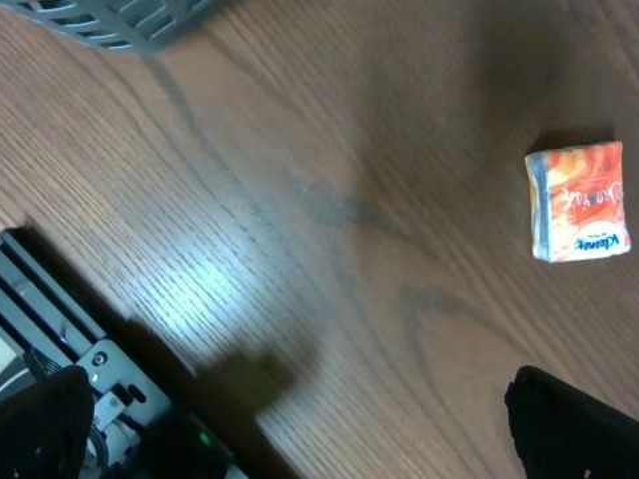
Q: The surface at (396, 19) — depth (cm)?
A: 30.3 centimeters
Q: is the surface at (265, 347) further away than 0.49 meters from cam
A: no
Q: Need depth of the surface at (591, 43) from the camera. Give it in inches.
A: 12.0 inches
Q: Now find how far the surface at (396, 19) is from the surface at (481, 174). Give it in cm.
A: 12.4 centimeters
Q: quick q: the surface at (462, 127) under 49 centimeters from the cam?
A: yes
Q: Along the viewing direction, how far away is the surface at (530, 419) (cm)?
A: 9.0 centimeters
